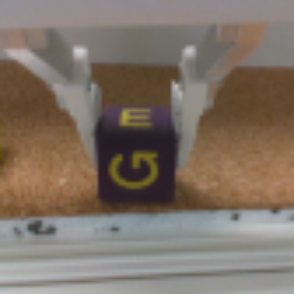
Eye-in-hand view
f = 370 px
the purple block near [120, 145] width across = 3.4 centimetres
